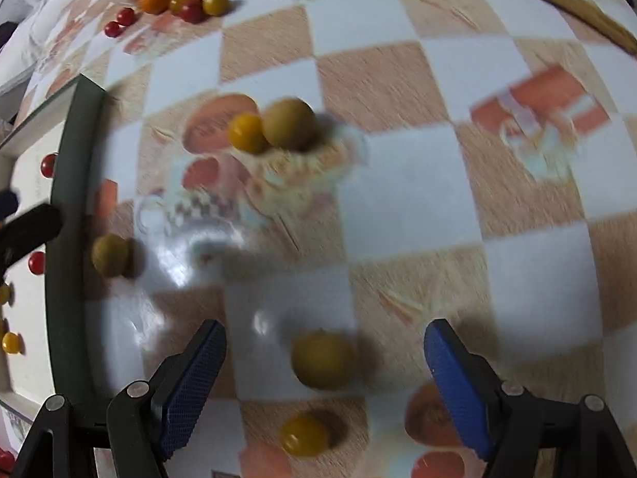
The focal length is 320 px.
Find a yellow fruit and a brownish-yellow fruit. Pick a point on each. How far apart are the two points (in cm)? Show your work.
Yellow fruit: at (244, 131), depth ~ 15.3 cm
Brownish-yellow fruit: at (321, 357), depth ~ 12.2 cm
Offset across the image ~ 11.1 cm
Depth offset = 15.3 - 12.2 = 3.1 cm
Straight-line distance = sqrt(offset across the image**2 + depth offset**2) = sqrt(11.1**2 + 3.1**2) = 11.5 cm
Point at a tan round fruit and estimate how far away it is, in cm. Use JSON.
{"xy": [110, 249], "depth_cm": 15.7}
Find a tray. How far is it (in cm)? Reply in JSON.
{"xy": [69, 108], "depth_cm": 17.5}
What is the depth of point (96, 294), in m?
0.179
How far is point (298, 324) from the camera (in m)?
0.148
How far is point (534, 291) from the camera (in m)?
0.128
